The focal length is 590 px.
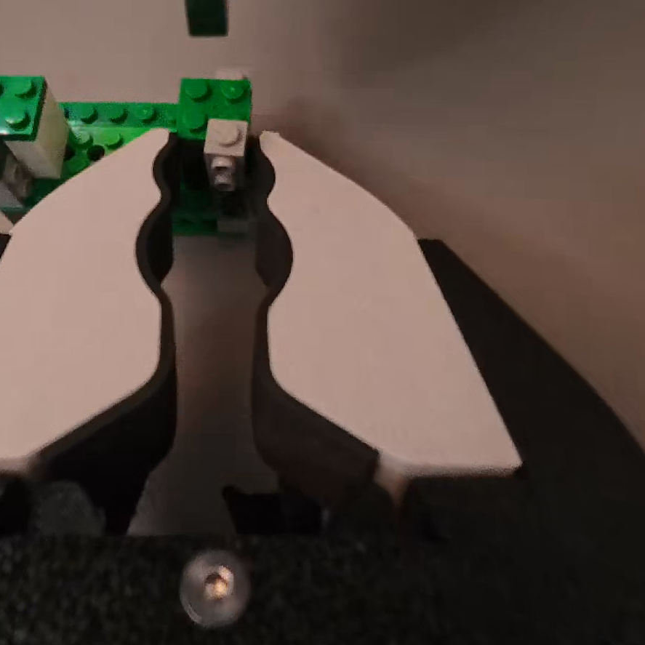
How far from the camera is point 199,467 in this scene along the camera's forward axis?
146 millimetres

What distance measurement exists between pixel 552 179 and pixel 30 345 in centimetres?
13.9

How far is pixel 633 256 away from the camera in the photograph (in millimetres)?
160

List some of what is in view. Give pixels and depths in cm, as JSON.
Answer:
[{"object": "small dark green brick", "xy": [205, 3], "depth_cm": 9.9}, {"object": "green Lego build", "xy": [115, 124], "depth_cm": 14.1}]

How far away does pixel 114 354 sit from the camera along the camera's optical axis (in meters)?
0.074

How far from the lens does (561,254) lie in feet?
0.524

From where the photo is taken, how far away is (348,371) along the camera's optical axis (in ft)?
0.258

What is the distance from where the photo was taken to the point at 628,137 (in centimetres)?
16.7

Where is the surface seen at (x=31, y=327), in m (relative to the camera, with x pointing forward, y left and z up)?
(0.075, 0.039, -0.001)

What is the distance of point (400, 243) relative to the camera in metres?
0.098

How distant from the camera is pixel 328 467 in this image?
7.6 cm

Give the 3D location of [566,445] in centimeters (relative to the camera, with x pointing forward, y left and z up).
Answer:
(7.6, -2.5, -1.2)
